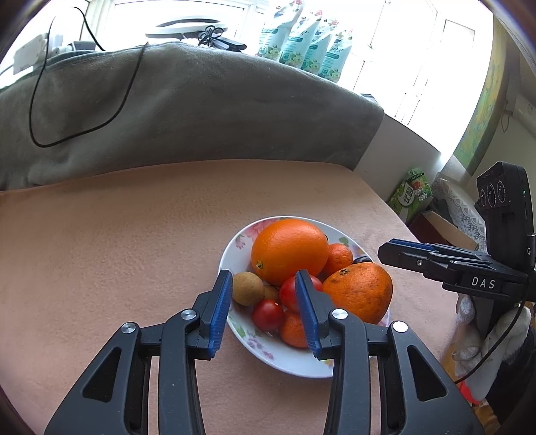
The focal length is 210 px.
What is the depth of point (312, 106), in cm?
31.3
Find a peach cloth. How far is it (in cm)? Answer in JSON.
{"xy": [99, 253], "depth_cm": 16.8}
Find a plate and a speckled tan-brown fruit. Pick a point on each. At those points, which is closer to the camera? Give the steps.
Plate: at (294, 361), depth: about 12.9 cm
Speckled tan-brown fruit: at (248, 289), depth: about 15.2 cm
Compare the depths: 12.9 < 15.2
Closer: plate
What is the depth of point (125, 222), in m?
0.207
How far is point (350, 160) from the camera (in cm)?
46.3
